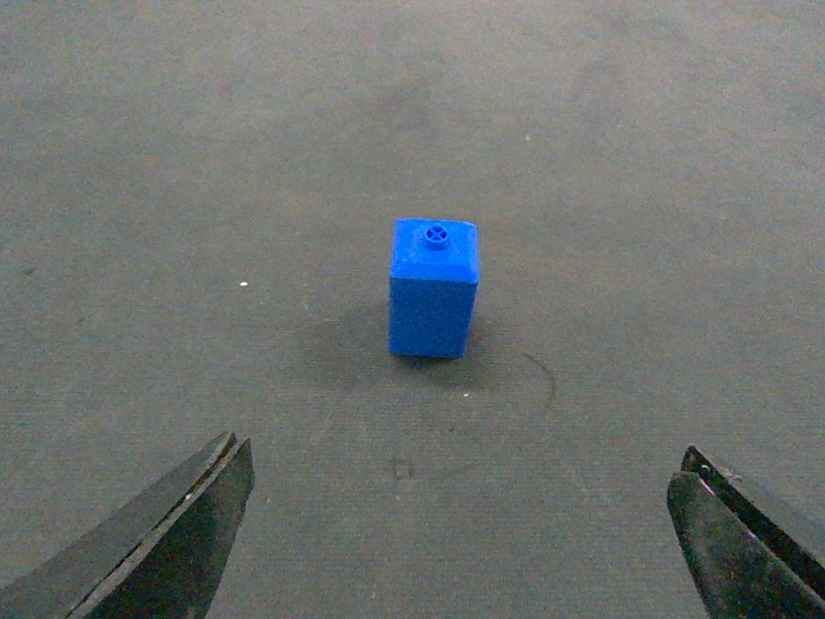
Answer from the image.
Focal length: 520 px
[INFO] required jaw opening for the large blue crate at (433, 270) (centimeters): 4
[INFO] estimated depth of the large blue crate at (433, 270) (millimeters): 257
